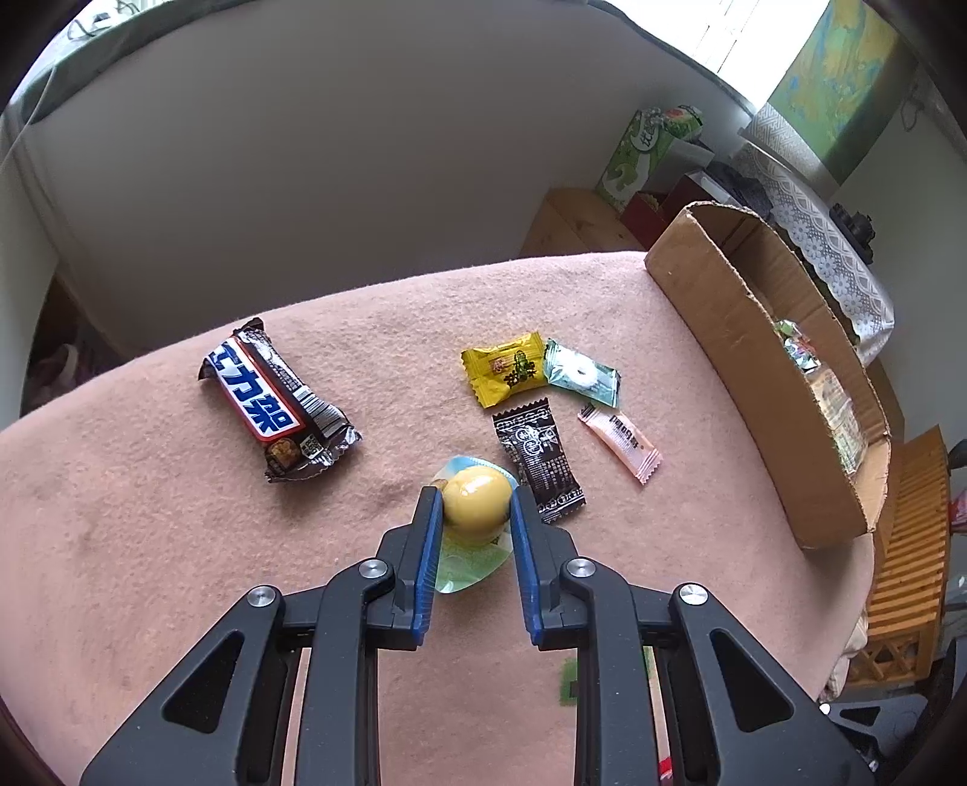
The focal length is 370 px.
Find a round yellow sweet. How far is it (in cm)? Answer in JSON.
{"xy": [478, 492], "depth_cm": 11.5}
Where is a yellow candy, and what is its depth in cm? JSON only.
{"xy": [505, 369], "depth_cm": 16.8}
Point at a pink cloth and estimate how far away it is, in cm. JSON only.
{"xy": [176, 508], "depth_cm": 11.5}
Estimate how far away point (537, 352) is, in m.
0.182
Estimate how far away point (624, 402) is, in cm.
18.9
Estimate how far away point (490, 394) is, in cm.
16.8
